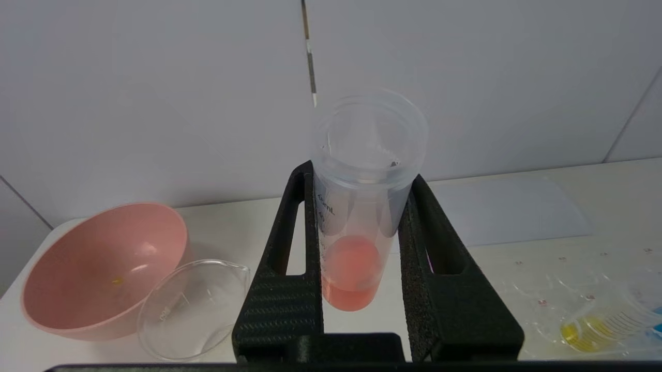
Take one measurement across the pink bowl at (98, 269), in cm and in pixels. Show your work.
Actual size ≈ 14.8 cm
Edges: (60, 335), (145, 203)
Size in the image = √((145 − 60)² + (335 − 203)²) = 157 px
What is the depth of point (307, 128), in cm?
40.6
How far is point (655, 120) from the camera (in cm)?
42.7
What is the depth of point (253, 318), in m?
0.070
